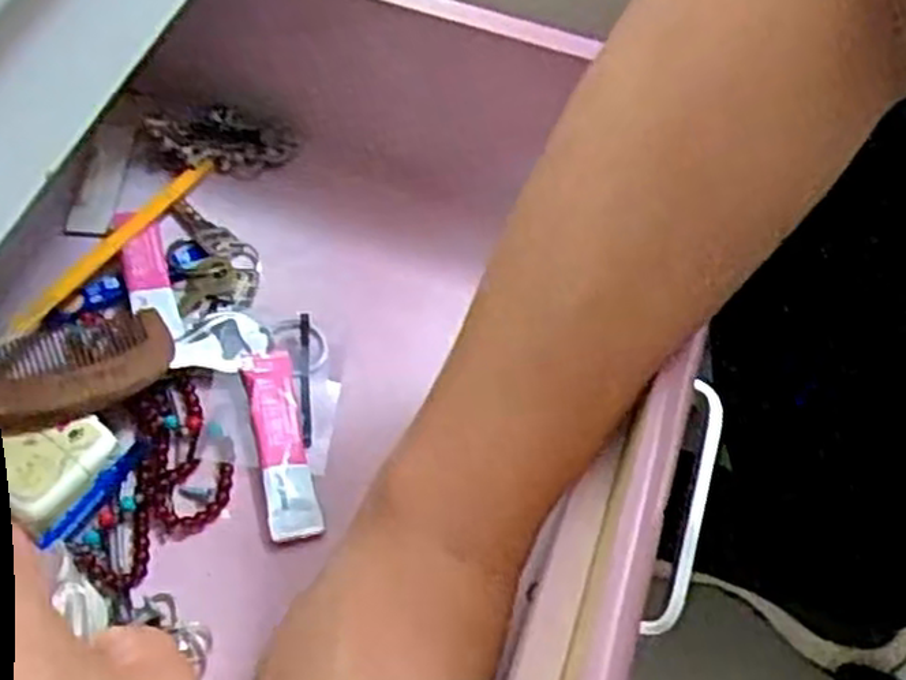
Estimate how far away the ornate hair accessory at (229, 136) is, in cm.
47.6
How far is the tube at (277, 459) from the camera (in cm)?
39.1
